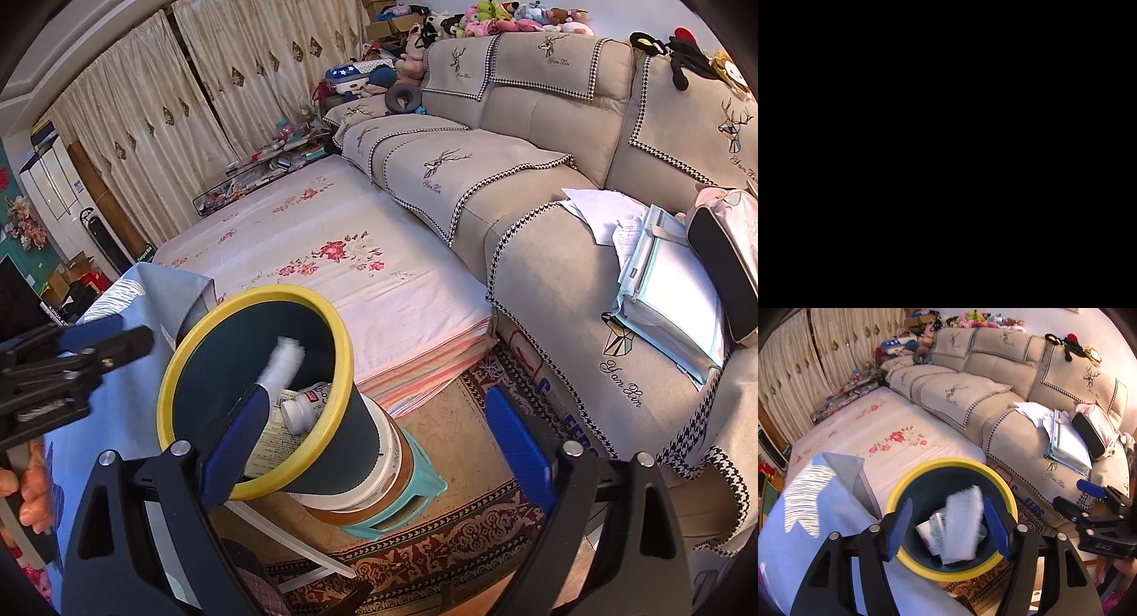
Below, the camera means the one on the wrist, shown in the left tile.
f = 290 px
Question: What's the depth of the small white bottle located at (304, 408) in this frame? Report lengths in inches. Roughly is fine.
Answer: Estimated at 12 inches.

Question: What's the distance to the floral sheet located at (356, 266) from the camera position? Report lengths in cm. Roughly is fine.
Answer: It's roughly 107 centimeters from the lens.

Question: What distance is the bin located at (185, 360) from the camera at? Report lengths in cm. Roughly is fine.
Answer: Somewhere near 29 centimeters.

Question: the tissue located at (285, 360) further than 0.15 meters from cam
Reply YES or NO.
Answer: YES

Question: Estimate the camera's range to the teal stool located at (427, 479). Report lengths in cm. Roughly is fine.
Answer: Roughly 53 centimeters.

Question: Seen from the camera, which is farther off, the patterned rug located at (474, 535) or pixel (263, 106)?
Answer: It's pixel (263, 106).

